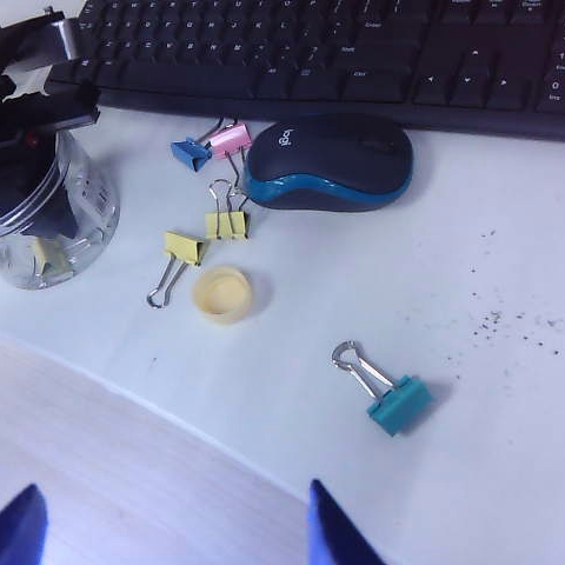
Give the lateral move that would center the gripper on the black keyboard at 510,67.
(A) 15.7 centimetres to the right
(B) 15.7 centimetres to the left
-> (A)
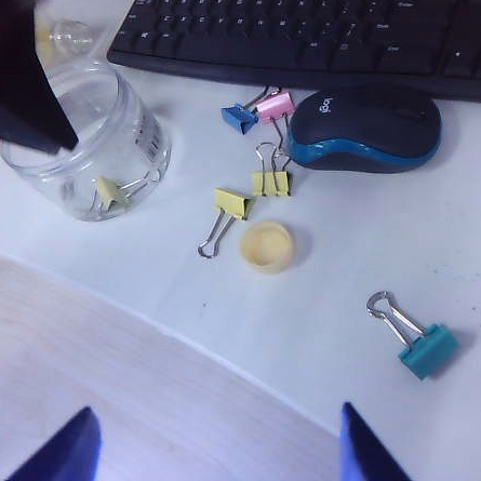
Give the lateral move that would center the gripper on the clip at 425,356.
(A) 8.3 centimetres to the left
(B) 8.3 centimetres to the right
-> (B)
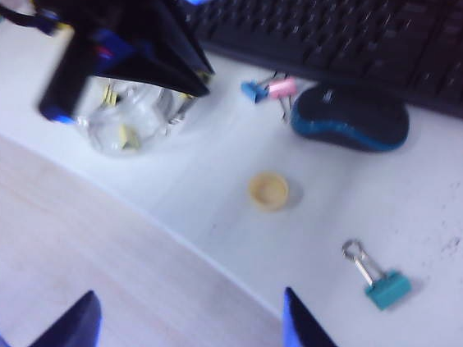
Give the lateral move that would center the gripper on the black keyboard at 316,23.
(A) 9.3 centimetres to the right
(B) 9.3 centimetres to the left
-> (A)
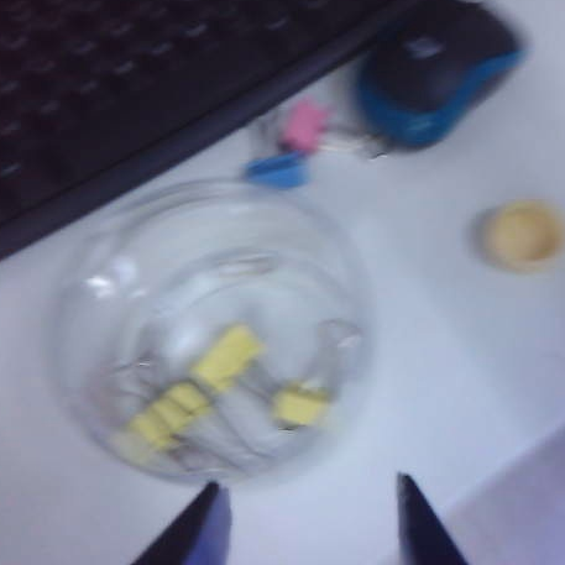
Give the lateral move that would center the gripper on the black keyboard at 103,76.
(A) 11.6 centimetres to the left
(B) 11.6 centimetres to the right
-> (A)
